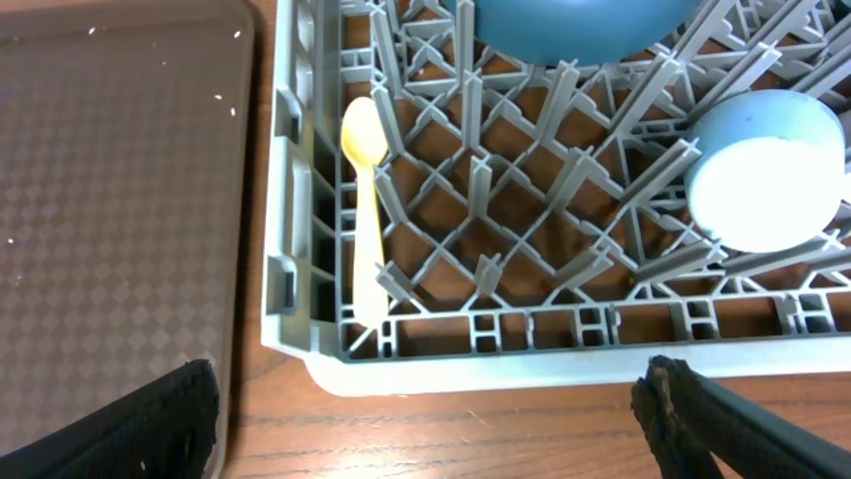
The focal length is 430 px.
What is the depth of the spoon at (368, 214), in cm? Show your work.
Actual span: about 15.7 cm
Edges: (360, 97), (377, 323)
Span in the image = sqrt((377 - 360)^2 + (323 - 97)^2) = 227 px
Distance from the camera = focal length * actual span / span in the image = 430 * 15.7 / 227 = 29.7 cm
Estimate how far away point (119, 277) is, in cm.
32.1
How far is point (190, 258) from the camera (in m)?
0.320
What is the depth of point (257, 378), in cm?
29.7
